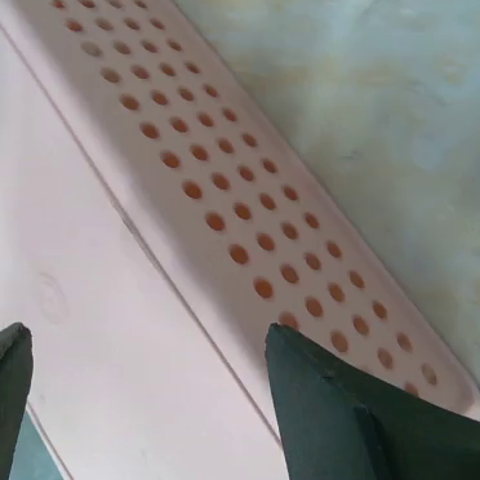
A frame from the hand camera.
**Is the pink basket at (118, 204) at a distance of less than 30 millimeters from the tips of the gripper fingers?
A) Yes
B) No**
B

